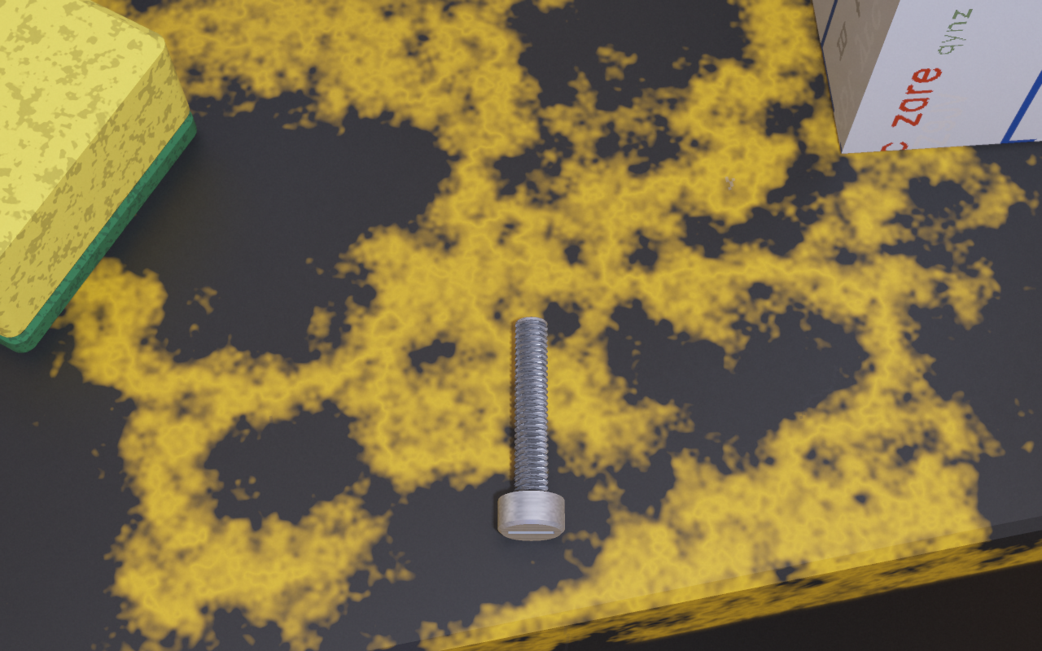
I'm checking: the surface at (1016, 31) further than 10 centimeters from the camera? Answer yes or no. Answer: Yes.
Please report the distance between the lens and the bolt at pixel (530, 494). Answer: About 24.7 centimeters.
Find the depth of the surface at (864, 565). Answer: About 25.6 centimeters.
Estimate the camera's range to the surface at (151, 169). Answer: About 27.9 centimeters.
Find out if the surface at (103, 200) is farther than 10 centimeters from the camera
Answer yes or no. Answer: Yes.
